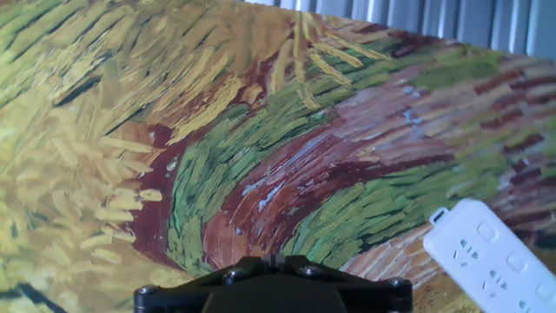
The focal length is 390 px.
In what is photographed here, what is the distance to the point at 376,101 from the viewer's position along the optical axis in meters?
0.430

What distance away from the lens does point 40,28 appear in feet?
1.416

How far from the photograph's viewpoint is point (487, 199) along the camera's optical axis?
16.77 inches

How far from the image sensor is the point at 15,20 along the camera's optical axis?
43.2cm

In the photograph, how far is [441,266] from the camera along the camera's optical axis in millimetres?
406

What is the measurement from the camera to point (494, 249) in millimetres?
395

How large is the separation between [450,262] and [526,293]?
0.081 m

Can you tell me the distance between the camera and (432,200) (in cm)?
42.6

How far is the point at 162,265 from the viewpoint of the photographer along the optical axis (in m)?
0.423

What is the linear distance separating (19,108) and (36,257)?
0.532ft

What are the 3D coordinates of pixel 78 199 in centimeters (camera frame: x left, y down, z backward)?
(21.8, 5.0, -42.5)

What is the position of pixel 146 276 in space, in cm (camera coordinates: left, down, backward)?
(14.4, 13.2, -42.2)

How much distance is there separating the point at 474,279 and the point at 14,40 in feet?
1.797

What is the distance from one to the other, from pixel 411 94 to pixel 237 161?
0.204m

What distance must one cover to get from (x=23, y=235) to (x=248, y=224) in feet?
0.789

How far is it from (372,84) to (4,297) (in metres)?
0.458

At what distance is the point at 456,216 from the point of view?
0.399 m

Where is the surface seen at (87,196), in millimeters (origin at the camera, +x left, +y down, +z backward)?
(208, 47, -425)
